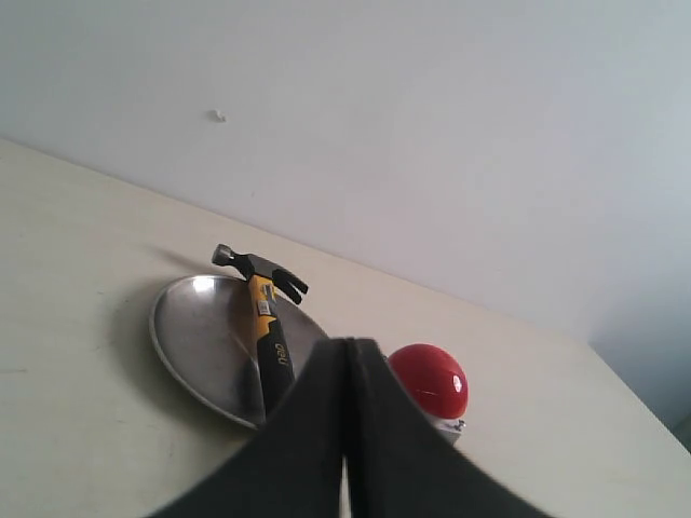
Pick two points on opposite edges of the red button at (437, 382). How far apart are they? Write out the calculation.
True size ~ 8.3 cm
Edge pixels: (410, 345), (460, 415)
Size in pixels = sqrt((460 - 410)**2 + (415 - 345)**2) = 86 px
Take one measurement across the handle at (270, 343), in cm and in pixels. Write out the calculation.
True size ~ 2.6 cm
Edge pixels: (256, 346), (285, 341)
Size in pixels = sqrt((285 - 256)**2 + (346 - 341)**2) = 29 px
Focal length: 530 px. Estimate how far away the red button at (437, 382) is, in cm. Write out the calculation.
Distance from the camera = focal length * true size / size in pixels = 530 * 8.3 / 86 = 51.2 cm
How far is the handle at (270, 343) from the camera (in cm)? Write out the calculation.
Distance from the camera = focal length * true size / size in pixels = 530 * 2.6 / 29 = 47.5 cm
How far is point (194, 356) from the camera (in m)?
0.453
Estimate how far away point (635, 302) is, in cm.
103.1
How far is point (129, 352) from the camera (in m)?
0.425
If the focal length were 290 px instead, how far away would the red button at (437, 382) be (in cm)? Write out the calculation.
Distance from the camera = focal length * true size / size in pixels = 290 * 8.3 / 86 = 28.0 cm
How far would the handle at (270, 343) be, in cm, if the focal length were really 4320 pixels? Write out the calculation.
Distance from the camera = focal length * true size / size in pixels = 4320 * 2.6 / 29 = 387.3 cm
